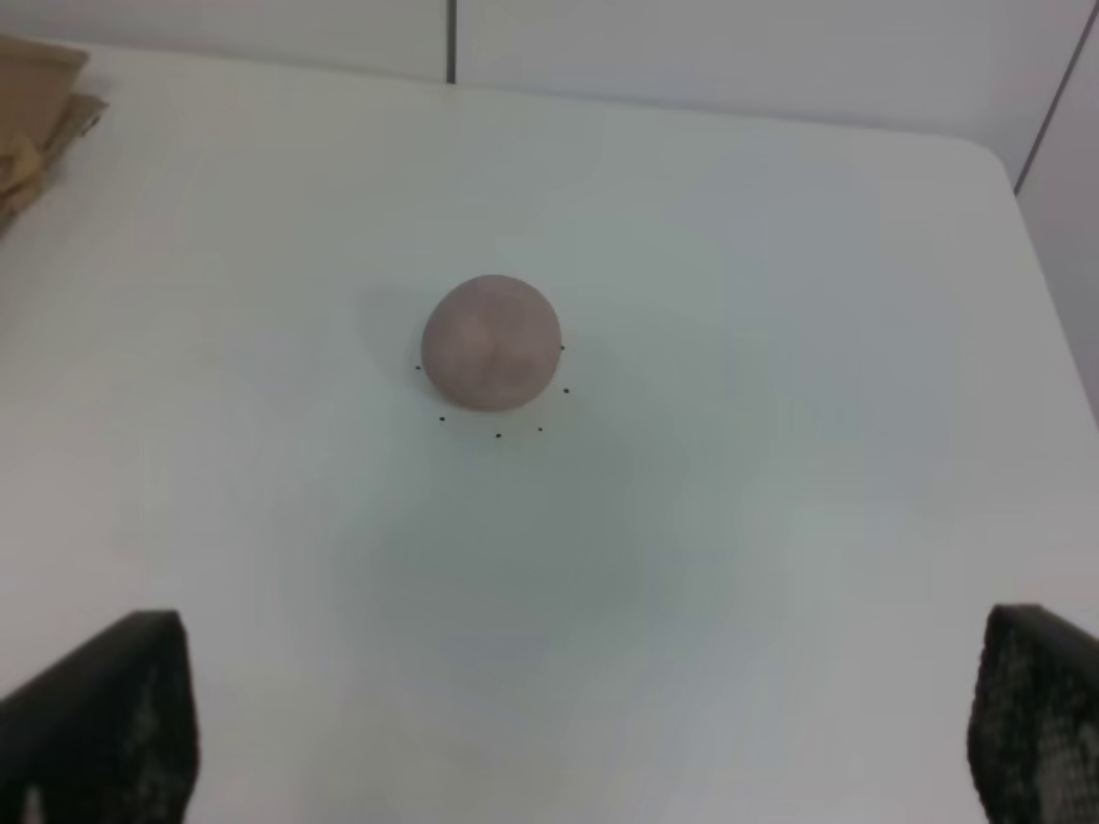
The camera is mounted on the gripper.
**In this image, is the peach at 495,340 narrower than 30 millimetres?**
No

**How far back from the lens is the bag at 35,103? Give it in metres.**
0.576 metres

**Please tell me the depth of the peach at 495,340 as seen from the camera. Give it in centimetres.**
47.9 centimetres

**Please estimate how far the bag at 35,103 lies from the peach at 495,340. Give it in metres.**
0.305 metres

